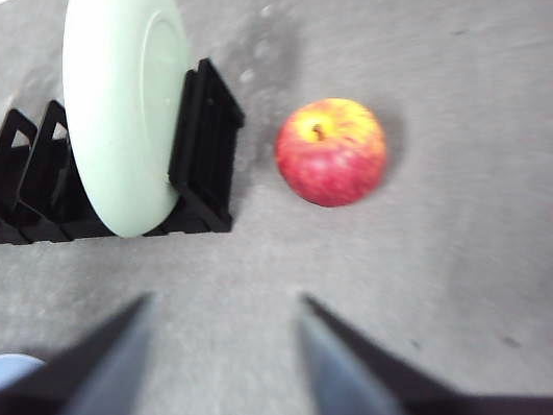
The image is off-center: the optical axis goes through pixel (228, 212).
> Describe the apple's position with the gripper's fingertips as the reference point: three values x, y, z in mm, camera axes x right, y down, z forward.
[66, -69, 171]
